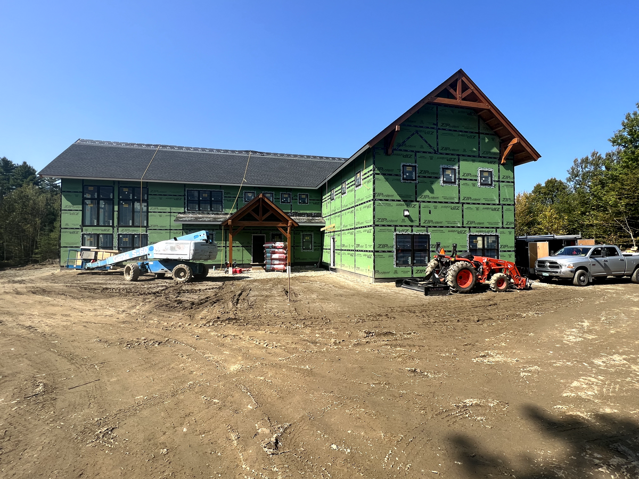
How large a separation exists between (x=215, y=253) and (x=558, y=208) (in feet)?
158

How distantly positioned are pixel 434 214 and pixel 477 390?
1261 cm

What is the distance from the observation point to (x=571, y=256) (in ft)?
46.5

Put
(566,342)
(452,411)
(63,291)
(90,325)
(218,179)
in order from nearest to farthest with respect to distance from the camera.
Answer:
(452,411) < (566,342) < (90,325) < (63,291) < (218,179)

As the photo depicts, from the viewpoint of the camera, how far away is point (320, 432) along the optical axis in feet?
10.3

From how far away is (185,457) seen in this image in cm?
277

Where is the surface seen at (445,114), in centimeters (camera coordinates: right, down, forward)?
(687, -681, 1591)

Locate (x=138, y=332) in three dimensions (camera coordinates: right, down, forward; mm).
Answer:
(-4121, 2124, 6664)

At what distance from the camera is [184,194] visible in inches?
867

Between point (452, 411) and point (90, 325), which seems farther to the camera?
point (90, 325)

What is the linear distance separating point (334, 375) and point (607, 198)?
3471cm

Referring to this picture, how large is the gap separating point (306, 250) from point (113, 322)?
16.6 meters

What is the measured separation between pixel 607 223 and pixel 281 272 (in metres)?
29.3

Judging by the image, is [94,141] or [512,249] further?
[94,141]

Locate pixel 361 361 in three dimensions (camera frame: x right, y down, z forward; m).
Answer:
(0.73, 2.10, 5.06)

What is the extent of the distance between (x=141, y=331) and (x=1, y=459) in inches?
164

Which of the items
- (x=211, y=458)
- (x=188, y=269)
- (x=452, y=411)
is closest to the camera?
(x=211, y=458)

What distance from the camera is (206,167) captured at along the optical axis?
24.3 meters

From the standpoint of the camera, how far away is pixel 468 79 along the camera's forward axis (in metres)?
15.1

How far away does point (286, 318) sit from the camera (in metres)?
7.89

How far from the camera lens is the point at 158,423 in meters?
3.28

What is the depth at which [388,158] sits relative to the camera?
49.3ft

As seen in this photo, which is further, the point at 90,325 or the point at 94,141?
the point at 94,141
